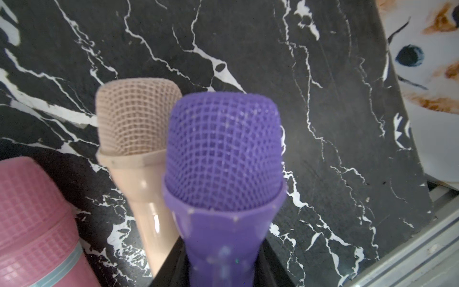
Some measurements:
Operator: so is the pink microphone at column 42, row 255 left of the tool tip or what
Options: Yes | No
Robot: Yes
